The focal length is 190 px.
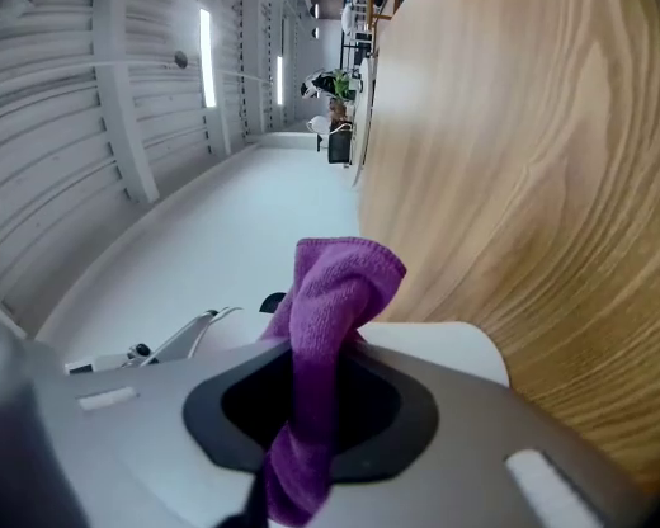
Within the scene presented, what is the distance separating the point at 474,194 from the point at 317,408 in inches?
9.25

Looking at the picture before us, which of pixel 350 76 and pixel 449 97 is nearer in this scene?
pixel 449 97

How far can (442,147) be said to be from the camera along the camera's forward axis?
0.223 m

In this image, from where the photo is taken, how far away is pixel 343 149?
1.700m

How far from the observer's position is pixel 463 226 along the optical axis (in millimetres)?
195

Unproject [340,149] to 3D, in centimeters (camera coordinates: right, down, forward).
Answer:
(11.8, -114.0, 170.9)

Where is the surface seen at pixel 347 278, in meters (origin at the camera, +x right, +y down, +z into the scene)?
(0.008, 0.007, 0.090)

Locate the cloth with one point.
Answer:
(339, 290)

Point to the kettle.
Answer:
[451,347]

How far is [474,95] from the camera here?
138mm

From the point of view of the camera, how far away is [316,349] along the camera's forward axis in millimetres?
81

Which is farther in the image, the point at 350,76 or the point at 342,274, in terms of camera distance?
the point at 350,76

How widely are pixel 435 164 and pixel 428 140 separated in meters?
0.054

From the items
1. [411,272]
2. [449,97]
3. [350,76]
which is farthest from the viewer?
[350,76]

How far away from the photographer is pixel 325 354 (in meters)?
0.081

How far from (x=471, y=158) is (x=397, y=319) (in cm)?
31.1

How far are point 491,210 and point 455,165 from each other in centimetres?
8.9

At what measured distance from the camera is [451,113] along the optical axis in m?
0.187

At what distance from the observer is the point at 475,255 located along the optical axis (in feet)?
0.580
